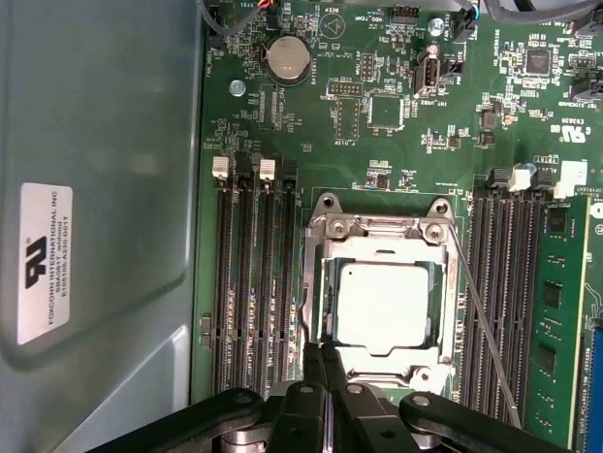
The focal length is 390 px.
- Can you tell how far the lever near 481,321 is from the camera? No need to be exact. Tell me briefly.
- Maybe 18 centimetres.
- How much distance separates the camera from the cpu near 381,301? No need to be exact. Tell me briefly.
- About 18 centimetres.
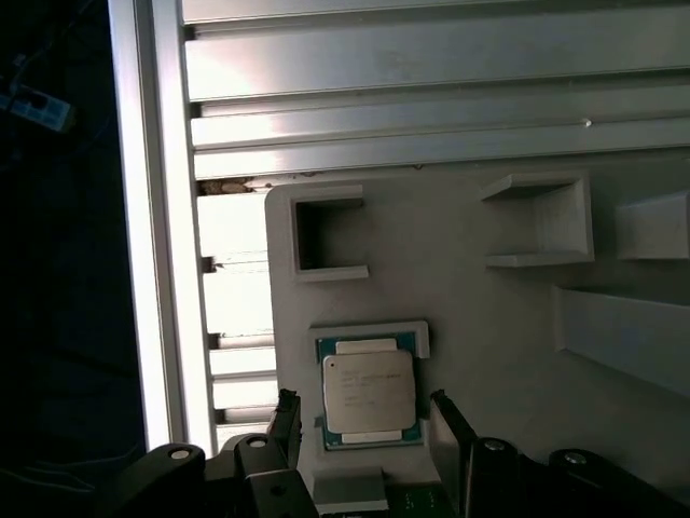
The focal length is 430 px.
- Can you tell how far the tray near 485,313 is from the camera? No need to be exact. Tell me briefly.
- Maybe 22 centimetres.
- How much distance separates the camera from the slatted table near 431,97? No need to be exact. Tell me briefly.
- About 22 centimetres.
